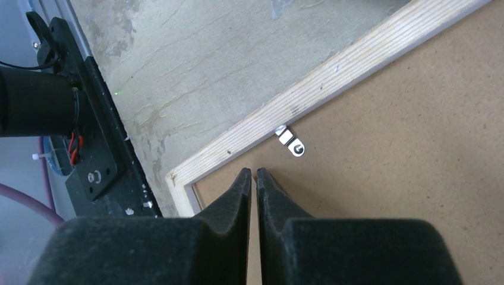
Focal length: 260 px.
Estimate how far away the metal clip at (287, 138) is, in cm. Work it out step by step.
True span ≈ 2.0 cm
Endpoints: (277, 127), (302, 154)
Span in the image = √((302 - 277)² + (154 - 127)²) = 37 px
Depth = focal length · true span / span in the image = 260 · 2.0 / 37 = 14.1 cm
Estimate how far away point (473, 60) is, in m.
0.100
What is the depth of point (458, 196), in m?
0.106
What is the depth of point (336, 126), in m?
0.130
